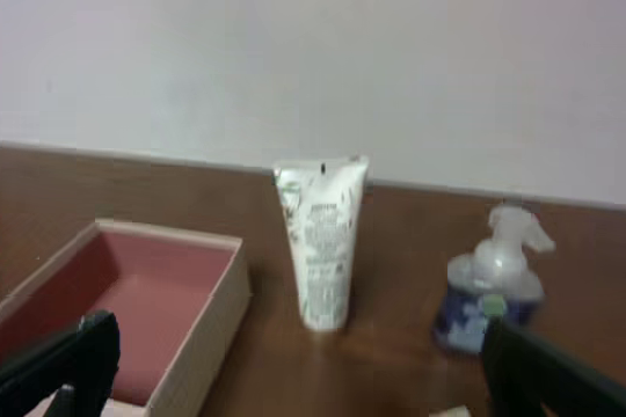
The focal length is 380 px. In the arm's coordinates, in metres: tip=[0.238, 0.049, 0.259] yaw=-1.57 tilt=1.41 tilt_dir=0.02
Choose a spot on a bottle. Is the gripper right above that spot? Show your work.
Bottle: at (493, 289)
Spot straight below the gripper: below the picture
Error right in the picture ≈ 0.154 m
Error up in the picture ≈ 0.171 m
Picture right, in the arm's axes = (cos(yaw), sin(yaw)) = (cos(-1.57), sin(-1.57)) = (0.001, -1.000)
Picture up, in the arm's axes = (-sin(yaw), cos(yaw)) = (1.000, 0.001)
Move = error right · picture right + error up · picture up = 0.154 · (0.001, -1.000) + 0.171 · (1.000, 0.001) = (0.171, -0.154) m
Target = tip + move = (0.238, 0.049) + (0.171, -0.154) = (0.409, -0.105) m
Length of the move = √(0.171² + (-0.154)²) = 0.230 m
Lined up (within 0.02 m)? 0.230 ≥ 0.02, so no
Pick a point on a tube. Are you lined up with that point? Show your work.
Tube: at (321, 250)
Spot straight below the gripper: below the picture
Error right in the picture ≈ 0.009 m
Error up in the picture ≈ 0.193 m
Picture right, in the arm's axes = (cos(yaw), sin(yaw)) = (cos(-1.57), sin(-1.57)) = (0.001, -1.000)
Picture up, in the arm's axes = (-sin(yaw), cos(yaw)) = (1.000, 0.001)
Move = error right · picture right + error up · picture up = 0.009 · (0.001, -1.000) + 0.193 · (1.000, 0.001) = (0.193, -0.009) m
Target = tip + move = (0.238, 0.049) + (0.193, -0.009) = (0.431, 0.040) m
Length of the move = √(0.193² + (-0.009)²) = 0.193 m
Lined up (within 0.02 m)? 0.193 ≥ 0.02, so no
